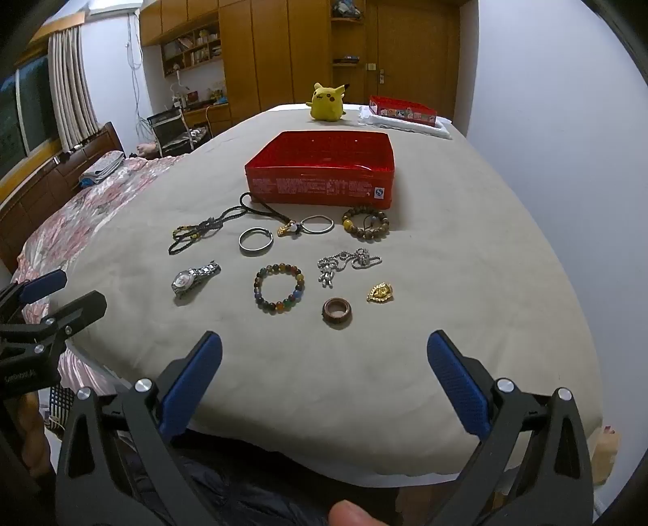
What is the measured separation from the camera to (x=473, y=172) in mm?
527

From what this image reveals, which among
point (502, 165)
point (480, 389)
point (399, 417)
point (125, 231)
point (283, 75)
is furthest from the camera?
point (283, 75)

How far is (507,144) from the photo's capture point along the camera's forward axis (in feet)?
3.849

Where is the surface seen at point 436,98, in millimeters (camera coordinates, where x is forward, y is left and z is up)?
(2157, -1277, 1914)

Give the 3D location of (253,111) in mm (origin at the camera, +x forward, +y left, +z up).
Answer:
(2141, 742, 1587)

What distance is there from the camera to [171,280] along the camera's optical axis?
11.54 inches

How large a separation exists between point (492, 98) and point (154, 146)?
10.763 ft

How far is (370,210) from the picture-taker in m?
0.379

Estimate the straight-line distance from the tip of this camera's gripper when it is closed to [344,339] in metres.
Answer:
0.111

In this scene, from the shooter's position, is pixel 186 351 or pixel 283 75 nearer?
pixel 186 351

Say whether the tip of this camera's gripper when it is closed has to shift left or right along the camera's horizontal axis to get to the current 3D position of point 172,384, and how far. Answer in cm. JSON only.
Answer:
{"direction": "left", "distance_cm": 5.4}

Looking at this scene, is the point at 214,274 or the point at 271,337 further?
the point at 214,274

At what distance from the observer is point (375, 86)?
223.1 cm

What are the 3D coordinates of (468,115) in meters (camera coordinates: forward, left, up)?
(1.783, -1.391, 1.456)

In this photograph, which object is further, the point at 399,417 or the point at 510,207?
the point at 510,207

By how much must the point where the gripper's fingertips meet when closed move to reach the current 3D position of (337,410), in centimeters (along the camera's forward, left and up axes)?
(5.5, -0.9, -8.6)

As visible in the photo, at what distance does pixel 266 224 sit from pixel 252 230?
0.081 feet

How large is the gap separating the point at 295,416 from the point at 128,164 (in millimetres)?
2621

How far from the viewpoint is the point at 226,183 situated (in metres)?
0.484

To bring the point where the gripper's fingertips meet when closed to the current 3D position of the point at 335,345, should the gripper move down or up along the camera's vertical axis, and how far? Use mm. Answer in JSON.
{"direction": "down", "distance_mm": 40}

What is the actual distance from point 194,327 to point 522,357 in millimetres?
368

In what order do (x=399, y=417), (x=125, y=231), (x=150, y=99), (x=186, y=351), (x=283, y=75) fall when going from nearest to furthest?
(x=399, y=417)
(x=186, y=351)
(x=125, y=231)
(x=283, y=75)
(x=150, y=99)

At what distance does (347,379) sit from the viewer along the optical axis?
0.204 m

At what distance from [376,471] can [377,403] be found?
6.4cm

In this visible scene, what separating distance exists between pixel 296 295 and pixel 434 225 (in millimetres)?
241

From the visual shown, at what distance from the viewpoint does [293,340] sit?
0.767ft

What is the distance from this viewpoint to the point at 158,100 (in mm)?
2158
